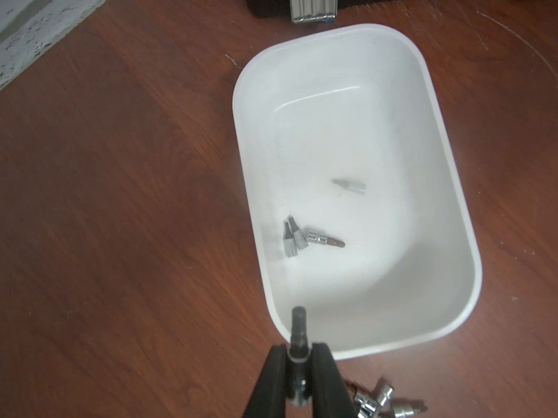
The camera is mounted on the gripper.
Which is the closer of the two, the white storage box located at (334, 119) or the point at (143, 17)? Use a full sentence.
Of the white storage box located at (334, 119) and the point at (143, 17), nearest the camera position is the white storage box located at (334, 119).
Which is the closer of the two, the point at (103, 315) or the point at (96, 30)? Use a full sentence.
Of the point at (103, 315) and the point at (96, 30), nearest the camera position is the point at (103, 315).
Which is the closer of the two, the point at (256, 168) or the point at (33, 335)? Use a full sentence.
Of the point at (256, 168) and the point at (33, 335), nearest the camera position is the point at (256, 168).
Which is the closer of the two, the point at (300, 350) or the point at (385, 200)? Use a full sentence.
Of the point at (300, 350) and the point at (385, 200), nearest the camera position is the point at (300, 350).
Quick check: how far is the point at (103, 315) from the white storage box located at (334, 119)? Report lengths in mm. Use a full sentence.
The estimated distance from the white storage box located at (334, 119) to the point at (103, 315) is 328 mm.
